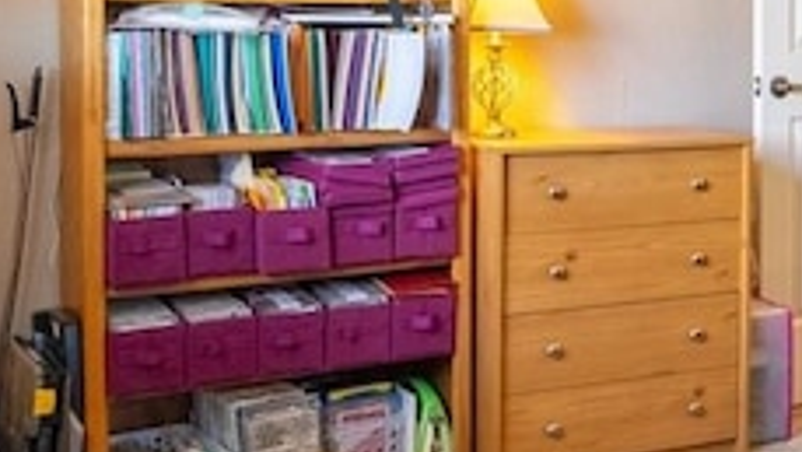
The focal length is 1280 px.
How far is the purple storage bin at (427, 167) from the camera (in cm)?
302.3
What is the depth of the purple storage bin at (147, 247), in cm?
271.5
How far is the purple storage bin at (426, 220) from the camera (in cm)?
302.5
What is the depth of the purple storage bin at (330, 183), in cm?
295.3
